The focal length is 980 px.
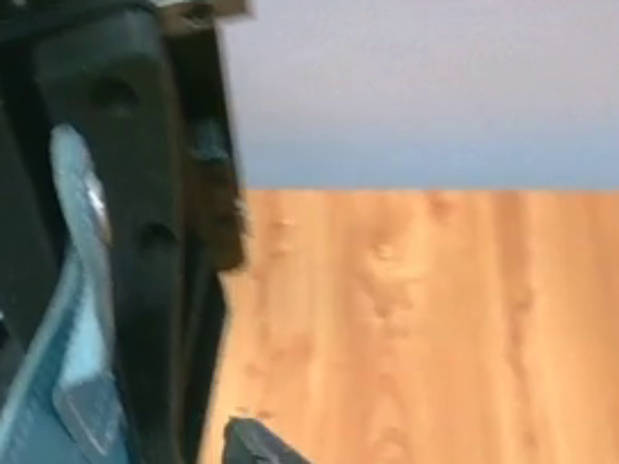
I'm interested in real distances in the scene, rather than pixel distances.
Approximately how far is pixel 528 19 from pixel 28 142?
1.982 ft

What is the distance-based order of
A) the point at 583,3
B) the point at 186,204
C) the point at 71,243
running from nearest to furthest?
the point at 71,243 → the point at 186,204 → the point at 583,3

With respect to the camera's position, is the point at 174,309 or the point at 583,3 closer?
the point at 174,309

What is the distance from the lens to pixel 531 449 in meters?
0.634

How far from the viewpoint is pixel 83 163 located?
0.180 meters

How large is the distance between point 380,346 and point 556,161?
22.9cm

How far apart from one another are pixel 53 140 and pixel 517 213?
63.0 cm

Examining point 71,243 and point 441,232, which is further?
point 441,232

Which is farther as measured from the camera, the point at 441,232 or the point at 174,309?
the point at 441,232

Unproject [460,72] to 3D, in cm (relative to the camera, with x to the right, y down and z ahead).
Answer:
(10.3, -11.4, 76.7)

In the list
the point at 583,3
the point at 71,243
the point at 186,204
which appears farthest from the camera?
the point at 583,3

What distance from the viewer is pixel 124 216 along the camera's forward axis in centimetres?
18.9

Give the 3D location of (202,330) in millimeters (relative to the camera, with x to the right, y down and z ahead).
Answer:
(-27, 24, 243)

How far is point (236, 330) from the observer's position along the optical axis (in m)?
0.698

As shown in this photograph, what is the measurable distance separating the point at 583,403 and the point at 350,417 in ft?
0.463

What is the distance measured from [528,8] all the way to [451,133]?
0.370 feet

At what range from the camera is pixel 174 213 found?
19.1 centimetres

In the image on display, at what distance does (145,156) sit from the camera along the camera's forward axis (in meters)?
0.183

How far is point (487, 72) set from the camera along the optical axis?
767 millimetres

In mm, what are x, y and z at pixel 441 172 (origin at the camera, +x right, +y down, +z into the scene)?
(99, -45, 831)

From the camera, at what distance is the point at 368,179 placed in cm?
83.6

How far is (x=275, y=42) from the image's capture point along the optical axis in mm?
749

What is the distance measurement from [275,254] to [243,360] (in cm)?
10.2
